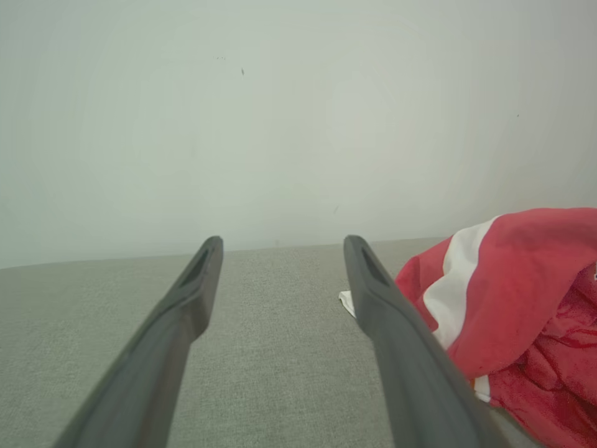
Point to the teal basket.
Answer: I can't answer that: there isn't a teal basket in the photo.
